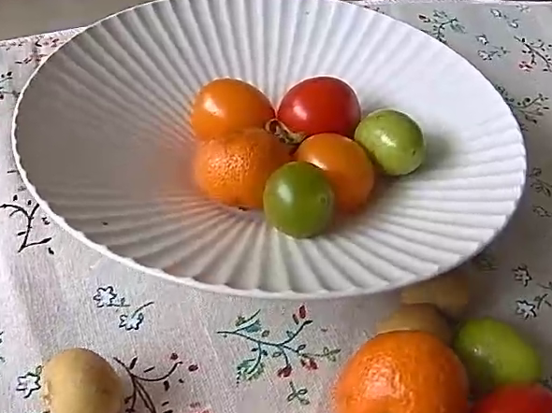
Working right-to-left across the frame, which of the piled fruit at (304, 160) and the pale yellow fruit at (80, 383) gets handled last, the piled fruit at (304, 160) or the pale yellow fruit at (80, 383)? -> the pale yellow fruit
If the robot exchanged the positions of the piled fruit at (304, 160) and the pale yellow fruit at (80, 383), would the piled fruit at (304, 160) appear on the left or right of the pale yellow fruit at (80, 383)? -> left
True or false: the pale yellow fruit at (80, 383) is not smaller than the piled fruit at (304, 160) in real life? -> false
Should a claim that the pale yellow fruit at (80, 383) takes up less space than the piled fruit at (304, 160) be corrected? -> no
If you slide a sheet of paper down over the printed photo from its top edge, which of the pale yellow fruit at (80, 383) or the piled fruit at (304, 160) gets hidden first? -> the piled fruit
